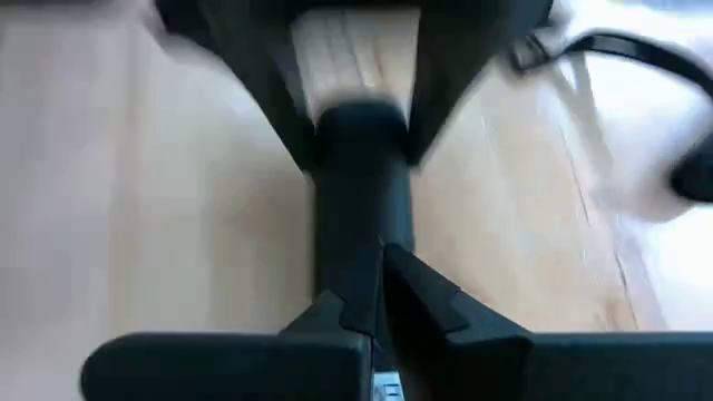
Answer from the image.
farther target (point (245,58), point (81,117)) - Point (81,117).
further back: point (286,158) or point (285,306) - Point (286,158).
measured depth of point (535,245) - 7 inches.
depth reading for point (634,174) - 7 inches.
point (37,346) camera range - 6 inches.
